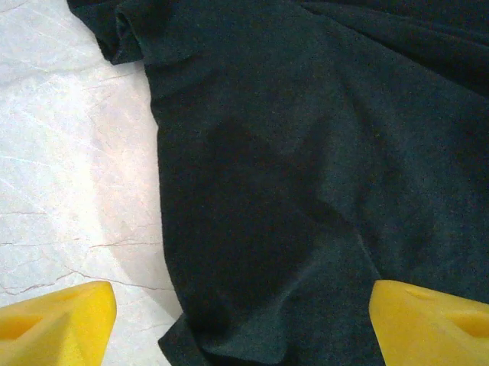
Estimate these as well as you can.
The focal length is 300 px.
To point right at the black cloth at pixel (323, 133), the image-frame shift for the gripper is up.
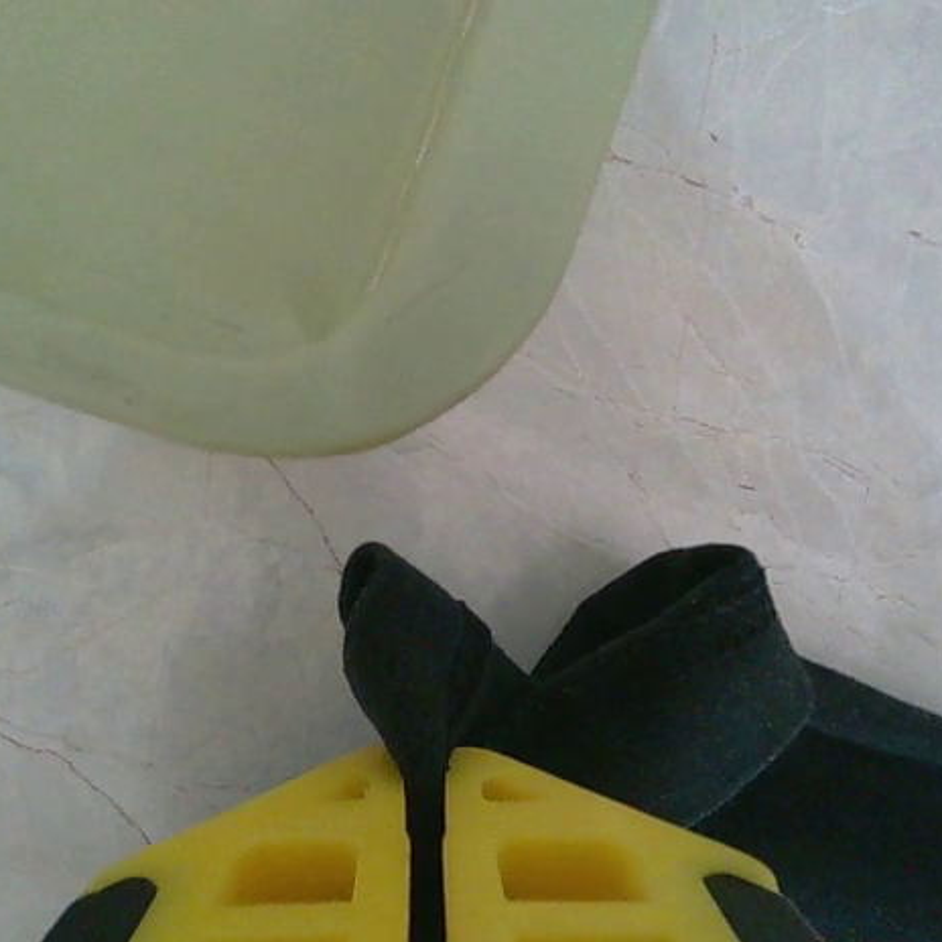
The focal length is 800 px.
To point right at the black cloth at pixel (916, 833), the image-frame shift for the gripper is down.
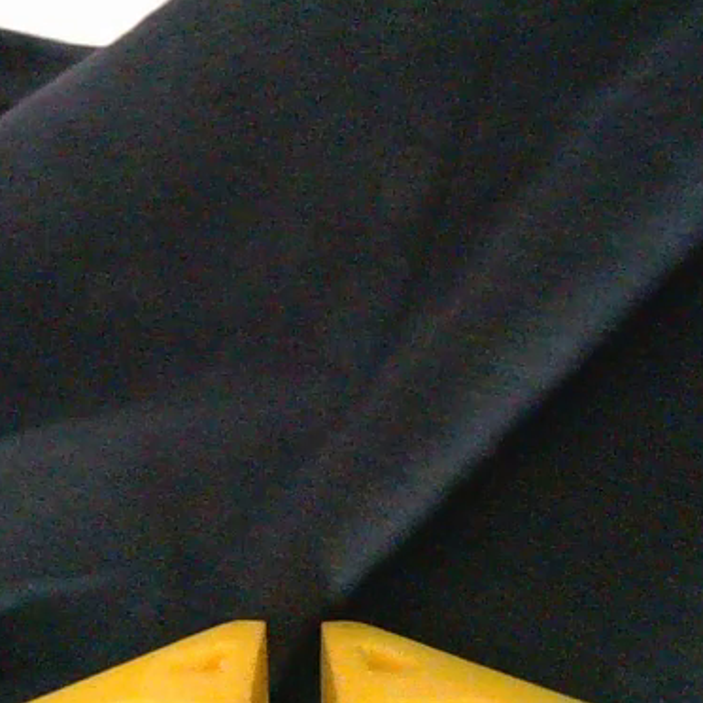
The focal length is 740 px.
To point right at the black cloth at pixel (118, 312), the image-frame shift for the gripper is up.
